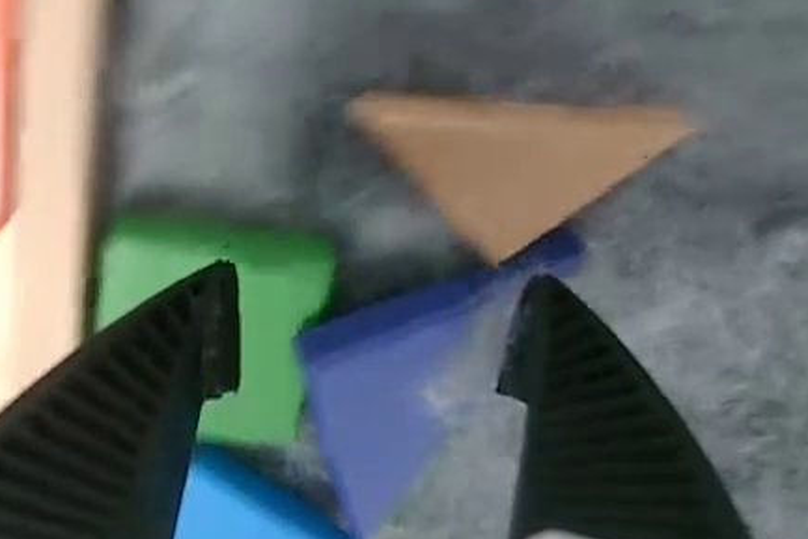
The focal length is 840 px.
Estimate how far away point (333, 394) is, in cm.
13.2
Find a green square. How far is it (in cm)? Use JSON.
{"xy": [273, 327], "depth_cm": 13.5}
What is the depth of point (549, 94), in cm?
12.9
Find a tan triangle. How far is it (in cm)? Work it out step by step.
Position in the image: (514, 161)
Endpoints: (513, 253), (521, 101)
Size in the image = √((521 − 513)² + (253 − 101)²) = 152 px
True size ≈ 2.4 cm
Distance from the camera = focal length × true size / size in the image = 840 × 2.4 / 152 = 13.3 cm
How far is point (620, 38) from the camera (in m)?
0.125
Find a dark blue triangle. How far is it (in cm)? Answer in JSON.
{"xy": [392, 364], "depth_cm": 13.2}
